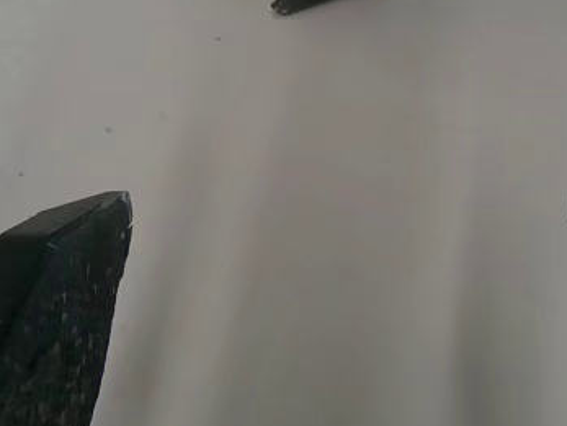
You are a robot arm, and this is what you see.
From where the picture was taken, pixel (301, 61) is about 19 cm away.
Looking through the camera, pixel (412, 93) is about 18 cm away.
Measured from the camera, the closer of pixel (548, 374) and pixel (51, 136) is pixel (548, 374).
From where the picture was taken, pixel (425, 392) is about 16 cm away.
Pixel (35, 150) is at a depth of 19 cm.
